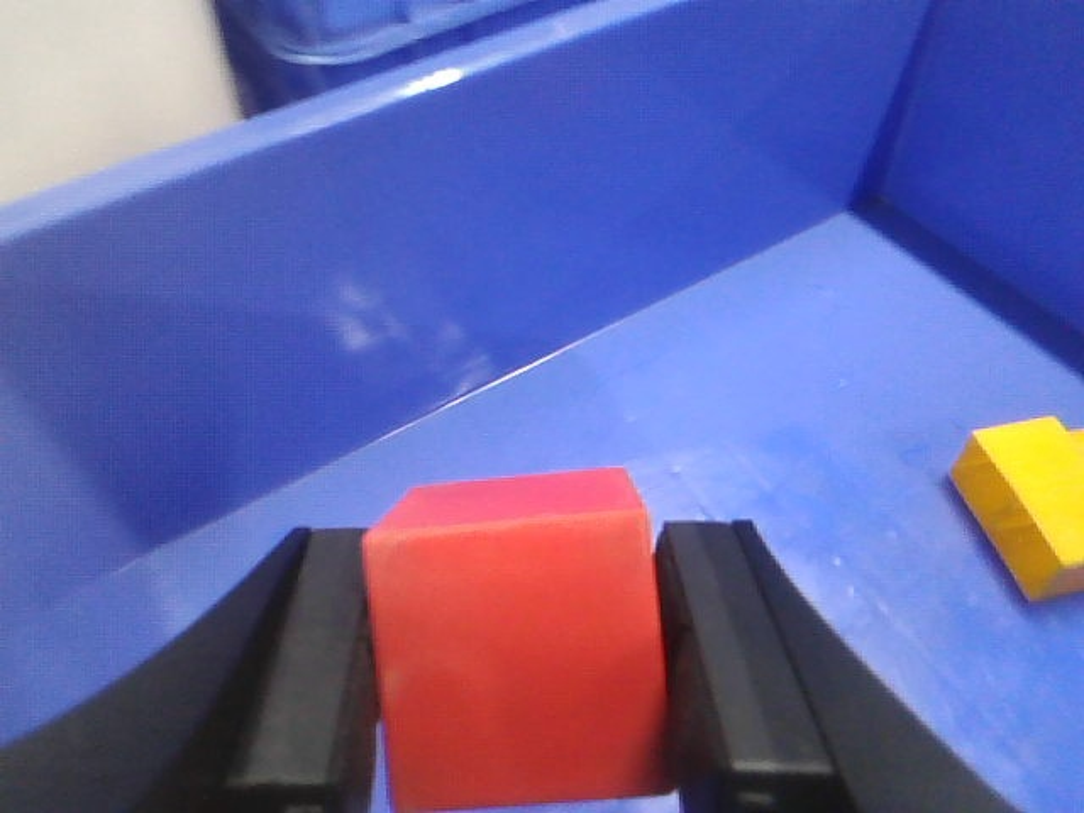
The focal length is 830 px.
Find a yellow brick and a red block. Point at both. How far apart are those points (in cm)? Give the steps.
Yellow brick: at (1018, 473), depth ≈ 33.0 cm
Red block: at (517, 636), depth ≈ 9.5 cm
Gap across the image ≈ 19.6 cm
Depth gap = 33.0 - 9.5 = 23.5 cm
Total distance = √(gap across the image² + depth gap²) = √(19.6² + 23.5²) = 30.6 cm
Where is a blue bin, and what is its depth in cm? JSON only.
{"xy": [739, 253], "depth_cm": 45.6}
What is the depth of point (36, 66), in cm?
28.4
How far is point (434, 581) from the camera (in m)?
0.095
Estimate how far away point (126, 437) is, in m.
0.319
